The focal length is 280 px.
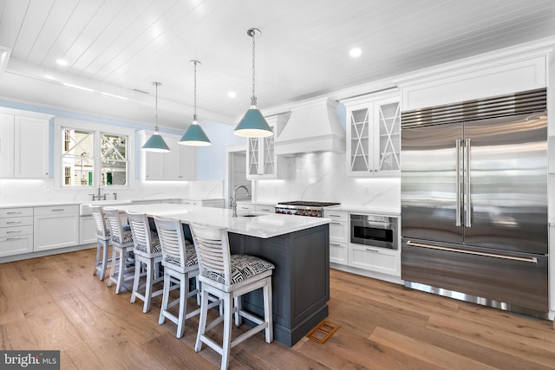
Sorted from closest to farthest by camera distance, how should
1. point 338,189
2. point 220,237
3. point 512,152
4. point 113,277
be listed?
1. point 220,237
2. point 512,152
3. point 113,277
4. point 338,189

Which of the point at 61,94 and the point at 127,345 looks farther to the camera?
the point at 61,94

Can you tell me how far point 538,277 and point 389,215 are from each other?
56.4 inches

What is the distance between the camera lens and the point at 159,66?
11.4ft

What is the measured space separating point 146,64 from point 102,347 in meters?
3.04

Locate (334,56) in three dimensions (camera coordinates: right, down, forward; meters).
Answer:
(0.66, -1.49, 3.20)

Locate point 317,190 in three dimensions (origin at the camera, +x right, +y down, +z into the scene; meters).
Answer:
(0.71, 0.09, 4.83)

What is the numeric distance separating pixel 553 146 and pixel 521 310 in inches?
69.6

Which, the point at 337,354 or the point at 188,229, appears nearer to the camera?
the point at 337,354

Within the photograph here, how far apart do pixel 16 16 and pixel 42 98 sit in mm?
2786

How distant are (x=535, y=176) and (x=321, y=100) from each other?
8.85 feet

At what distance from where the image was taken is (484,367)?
1.90 metres

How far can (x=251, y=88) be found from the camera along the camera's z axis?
4301 mm

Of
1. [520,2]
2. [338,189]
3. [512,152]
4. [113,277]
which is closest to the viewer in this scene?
[520,2]

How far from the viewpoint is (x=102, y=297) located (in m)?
3.01

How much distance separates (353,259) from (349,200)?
1.02 metres

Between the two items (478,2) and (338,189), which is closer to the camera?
(478,2)

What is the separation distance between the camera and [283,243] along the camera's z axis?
2209 mm

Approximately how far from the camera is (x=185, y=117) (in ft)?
20.3

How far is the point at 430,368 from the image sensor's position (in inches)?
74.4

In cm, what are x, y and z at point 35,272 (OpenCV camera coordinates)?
(-337, 122, 384)

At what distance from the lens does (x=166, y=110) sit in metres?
5.00

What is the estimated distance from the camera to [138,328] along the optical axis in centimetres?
239
